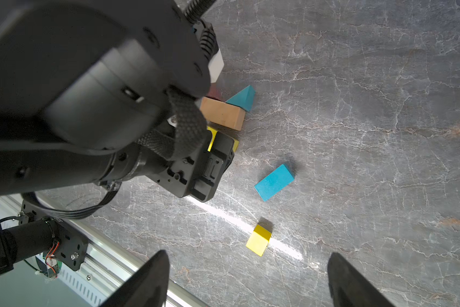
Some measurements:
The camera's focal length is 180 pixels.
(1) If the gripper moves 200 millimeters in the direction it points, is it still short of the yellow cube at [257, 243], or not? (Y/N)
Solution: N
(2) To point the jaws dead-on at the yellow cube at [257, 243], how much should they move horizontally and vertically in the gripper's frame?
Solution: right by 15 millimeters, then down by 124 millimeters
